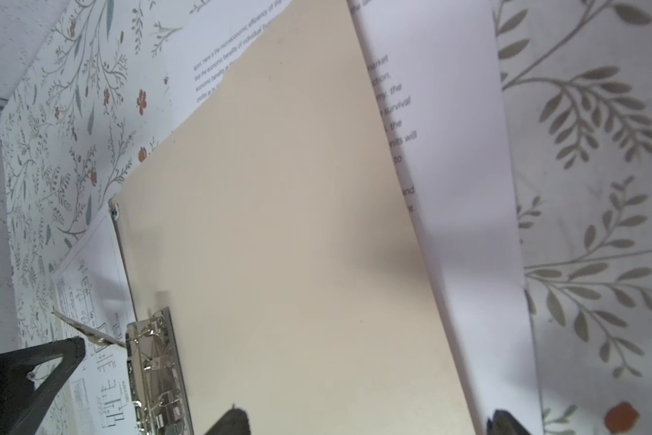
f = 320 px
Would cropping away the left half of the photo leave the metal clip in it?
=> No
Which of right or left would make the claim 'the metal clip isn't on the gripper's ___' a lie, judging by the camera view?
=> Left
